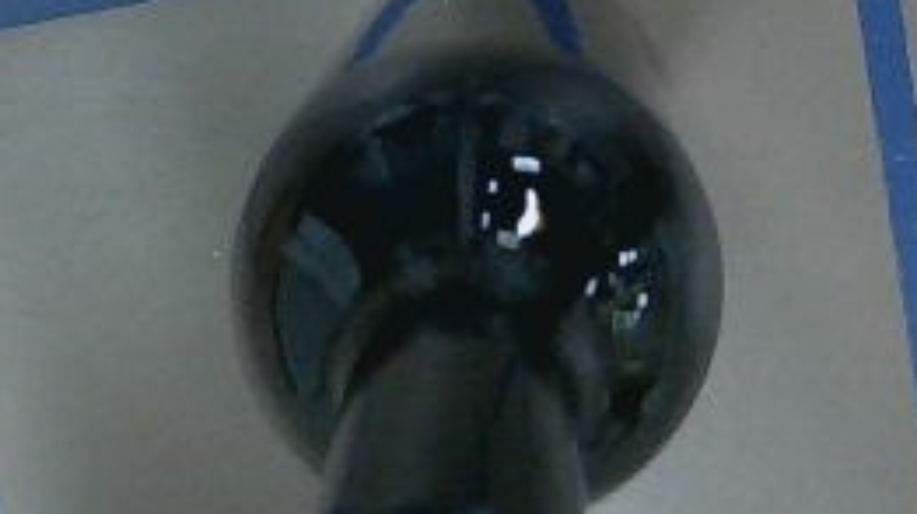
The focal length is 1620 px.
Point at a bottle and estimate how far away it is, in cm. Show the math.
Location: (481, 270)
Endpoints: (275, 403), (710, 351)
Apparent span = √((710 − 275)² + (403 − 351)²) = 438 px
True span ≈ 5.8 cm
Depth = focal length × true span ÷ apparent span = 1620 × 5.8 ÷ 438 = 21.5 cm
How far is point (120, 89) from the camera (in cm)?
39.3
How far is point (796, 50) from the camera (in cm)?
37.8
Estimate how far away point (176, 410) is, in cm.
40.4
